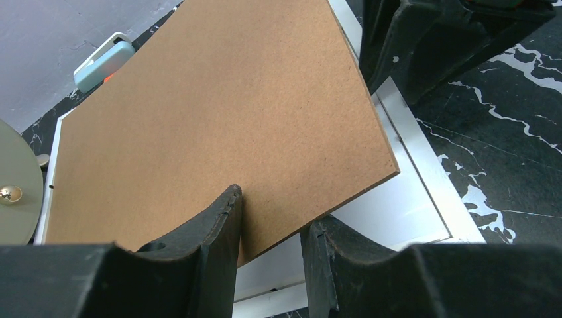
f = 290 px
i need the depth for pixel (28, 218)
A rough figure will do.
About 14 inches.
Pixel (435, 197) vs pixel (106, 125): is the first one nearer the camera?
Yes.
Which one is more distant from the lens: pixel (89, 193) or pixel (491, 23)?
Pixel (89, 193).
Find the distance between pixel (245, 143) and the camera. A rough figure will do.
About 7 inches.
What's the distance to pixel (242, 116) from the camera position? A rough figure will do.
About 7 inches.
Taking depth into account, what's the distance between pixel (242, 116) and pixel (106, 125)? A rough figure will do.
About 9 inches.
